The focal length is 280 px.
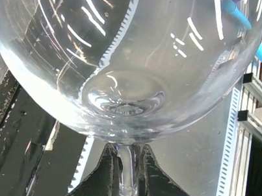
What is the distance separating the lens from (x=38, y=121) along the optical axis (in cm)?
36.8

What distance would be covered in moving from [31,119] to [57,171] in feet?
0.250

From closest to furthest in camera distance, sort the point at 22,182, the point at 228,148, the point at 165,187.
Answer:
1. the point at 165,187
2. the point at 22,182
3. the point at 228,148

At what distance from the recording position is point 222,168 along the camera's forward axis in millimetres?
632

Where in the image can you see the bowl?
(127, 34)

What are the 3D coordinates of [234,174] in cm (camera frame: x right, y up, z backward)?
(24.8, -18.3, -66.2)

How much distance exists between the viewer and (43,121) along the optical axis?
37.2 cm

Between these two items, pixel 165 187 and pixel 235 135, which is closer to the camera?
pixel 165 187

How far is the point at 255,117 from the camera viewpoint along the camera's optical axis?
71.8 cm

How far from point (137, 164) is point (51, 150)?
287mm

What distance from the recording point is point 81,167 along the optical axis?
0.397m

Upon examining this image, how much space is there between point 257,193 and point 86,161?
795 mm

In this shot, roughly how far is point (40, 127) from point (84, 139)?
0.068 meters

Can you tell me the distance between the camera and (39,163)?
0.358m

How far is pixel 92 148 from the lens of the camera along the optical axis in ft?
1.360

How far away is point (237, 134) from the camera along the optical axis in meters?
0.697

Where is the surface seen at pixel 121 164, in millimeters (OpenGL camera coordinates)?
(-4, -26, -110)
